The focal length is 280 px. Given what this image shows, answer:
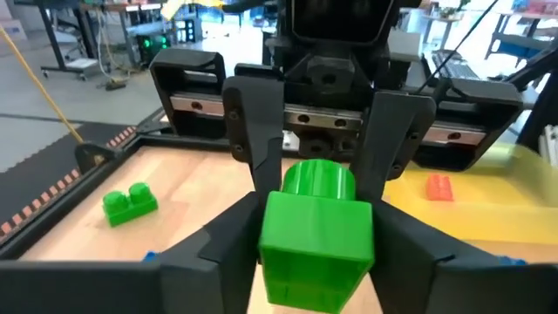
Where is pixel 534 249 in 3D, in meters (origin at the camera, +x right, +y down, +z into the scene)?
(0.334, 0.118, 0.368)

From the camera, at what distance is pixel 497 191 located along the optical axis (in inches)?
18.58

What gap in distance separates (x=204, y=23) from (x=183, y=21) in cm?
35.0

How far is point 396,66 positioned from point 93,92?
3429mm

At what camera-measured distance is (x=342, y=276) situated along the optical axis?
8.6 cm

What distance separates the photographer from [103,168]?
455 mm

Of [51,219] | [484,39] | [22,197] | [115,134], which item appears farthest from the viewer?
[484,39]

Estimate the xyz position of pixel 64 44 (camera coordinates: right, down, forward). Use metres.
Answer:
(-3.058, -1.613, 3.929)

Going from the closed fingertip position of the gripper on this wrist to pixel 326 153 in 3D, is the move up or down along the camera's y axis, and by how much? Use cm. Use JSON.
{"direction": "up", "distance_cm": 2.3}

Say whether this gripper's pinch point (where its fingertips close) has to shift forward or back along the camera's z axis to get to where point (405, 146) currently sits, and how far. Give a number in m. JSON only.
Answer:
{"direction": "forward", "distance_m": 0.033}

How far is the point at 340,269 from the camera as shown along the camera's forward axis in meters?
0.08

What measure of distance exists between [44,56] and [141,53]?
141.0 centimetres

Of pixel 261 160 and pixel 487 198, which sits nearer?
pixel 261 160

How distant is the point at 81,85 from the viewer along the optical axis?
3370 mm

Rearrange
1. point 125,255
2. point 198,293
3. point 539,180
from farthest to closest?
point 539,180 > point 125,255 > point 198,293

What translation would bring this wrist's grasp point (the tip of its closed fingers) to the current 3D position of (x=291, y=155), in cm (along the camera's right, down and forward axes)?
(0.9, -2.6, 42.8)

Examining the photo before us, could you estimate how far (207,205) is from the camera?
1.362ft

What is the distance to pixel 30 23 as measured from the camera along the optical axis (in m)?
4.24

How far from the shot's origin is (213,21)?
482.0 centimetres

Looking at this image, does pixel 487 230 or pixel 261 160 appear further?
pixel 487 230

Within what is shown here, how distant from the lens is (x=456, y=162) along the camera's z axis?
0.17 meters

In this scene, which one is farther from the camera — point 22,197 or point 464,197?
point 22,197

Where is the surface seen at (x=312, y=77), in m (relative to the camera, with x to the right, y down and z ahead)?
(0.016, -0.043, 0.148)

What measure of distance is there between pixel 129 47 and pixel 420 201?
4.40 metres

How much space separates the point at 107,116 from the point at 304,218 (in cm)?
305.0

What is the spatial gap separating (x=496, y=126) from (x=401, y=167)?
0.159 feet

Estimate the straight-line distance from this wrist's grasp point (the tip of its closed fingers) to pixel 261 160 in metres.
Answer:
0.03
